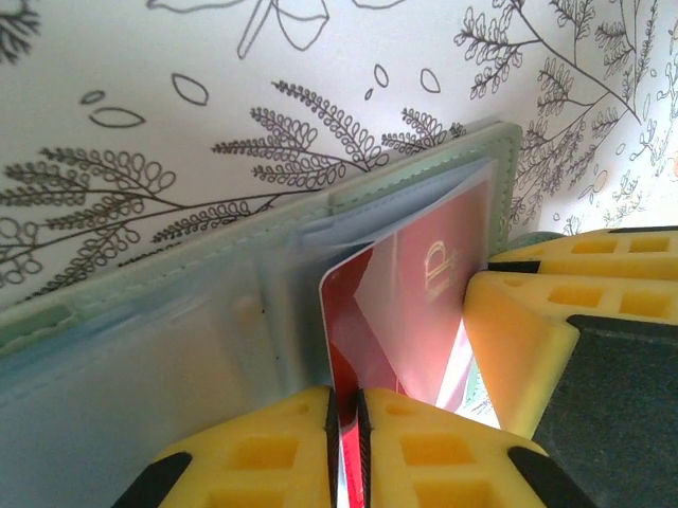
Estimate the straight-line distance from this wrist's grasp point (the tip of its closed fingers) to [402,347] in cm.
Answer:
2.0

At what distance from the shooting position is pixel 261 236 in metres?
0.071

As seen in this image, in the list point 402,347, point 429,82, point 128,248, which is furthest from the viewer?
point 402,347

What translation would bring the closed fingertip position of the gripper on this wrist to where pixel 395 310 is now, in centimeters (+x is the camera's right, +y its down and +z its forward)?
(1.1, -2.1, 0.3)

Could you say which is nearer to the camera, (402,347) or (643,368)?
(643,368)

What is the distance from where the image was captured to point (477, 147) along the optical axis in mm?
99

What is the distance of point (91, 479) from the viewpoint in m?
0.068

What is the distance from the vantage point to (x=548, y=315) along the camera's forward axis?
0.263 ft

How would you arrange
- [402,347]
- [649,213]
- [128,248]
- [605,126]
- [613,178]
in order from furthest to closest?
[649,213], [613,178], [605,126], [402,347], [128,248]

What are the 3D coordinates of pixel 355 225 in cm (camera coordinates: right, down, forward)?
(0.3, -0.6, 8.3)

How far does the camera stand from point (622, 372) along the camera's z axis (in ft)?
0.235

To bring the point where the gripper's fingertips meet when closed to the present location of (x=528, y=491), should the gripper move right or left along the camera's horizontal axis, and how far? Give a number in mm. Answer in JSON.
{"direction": "right", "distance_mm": 22}

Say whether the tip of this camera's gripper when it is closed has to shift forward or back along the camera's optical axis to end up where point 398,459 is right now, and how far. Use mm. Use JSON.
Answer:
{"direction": "back", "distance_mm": 34}

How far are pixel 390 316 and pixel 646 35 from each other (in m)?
0.122

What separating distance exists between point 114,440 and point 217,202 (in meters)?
0.043

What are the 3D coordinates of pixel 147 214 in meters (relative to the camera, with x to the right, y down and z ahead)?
(-0.029, -0.006, 0.060)

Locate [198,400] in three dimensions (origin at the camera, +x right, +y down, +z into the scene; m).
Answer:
(-0.026, 0.026, 0.073)

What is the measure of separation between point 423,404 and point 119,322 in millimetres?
56

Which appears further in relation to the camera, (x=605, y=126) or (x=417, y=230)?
(x=605, y=126)

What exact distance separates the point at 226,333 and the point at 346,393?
0.034 metres

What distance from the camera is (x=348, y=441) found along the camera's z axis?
9.8cm

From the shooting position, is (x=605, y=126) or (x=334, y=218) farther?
(x=605, y=126)

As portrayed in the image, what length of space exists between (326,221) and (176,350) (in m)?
0.035

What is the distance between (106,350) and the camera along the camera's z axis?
0.204 feet

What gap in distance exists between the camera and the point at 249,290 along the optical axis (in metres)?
0.073

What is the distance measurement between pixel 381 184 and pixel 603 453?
0.223 feet

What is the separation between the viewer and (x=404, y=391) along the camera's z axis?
0.367 feet
